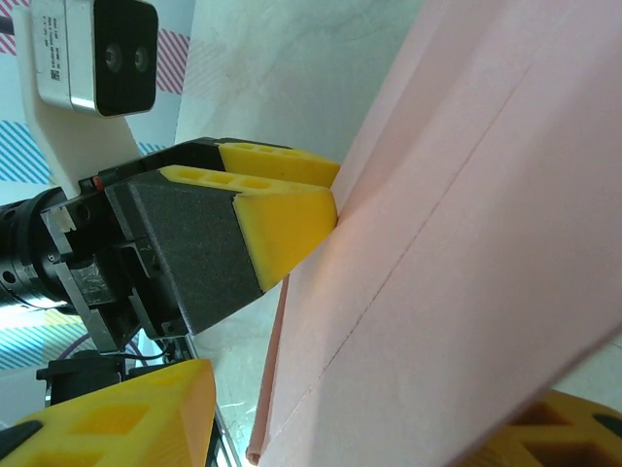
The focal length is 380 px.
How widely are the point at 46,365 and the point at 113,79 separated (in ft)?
2.377

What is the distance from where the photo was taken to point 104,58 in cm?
13.5

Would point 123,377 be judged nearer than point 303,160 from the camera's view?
No

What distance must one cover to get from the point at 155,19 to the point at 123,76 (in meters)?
0.031

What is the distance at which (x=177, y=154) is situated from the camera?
18.2 cm

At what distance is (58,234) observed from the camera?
13.4 cm

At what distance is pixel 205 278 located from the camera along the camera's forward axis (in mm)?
130

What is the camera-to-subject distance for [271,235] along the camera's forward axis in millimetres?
126

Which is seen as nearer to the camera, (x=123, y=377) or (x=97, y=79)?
(x=97, y=79)

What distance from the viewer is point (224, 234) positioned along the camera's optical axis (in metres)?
0.123

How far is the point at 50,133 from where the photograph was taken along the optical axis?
0.139 metres

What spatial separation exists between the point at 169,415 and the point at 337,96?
21.1cm

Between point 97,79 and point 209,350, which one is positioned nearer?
point 97,79

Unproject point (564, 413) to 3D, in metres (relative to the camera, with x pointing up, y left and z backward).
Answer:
(-0.030, -0.043, -0.063)

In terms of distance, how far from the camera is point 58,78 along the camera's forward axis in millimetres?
134

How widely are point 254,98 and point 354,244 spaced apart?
0.265m

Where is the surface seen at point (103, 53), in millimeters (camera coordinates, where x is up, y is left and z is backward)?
(64, 72, -134)

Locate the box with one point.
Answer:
(466, 243)
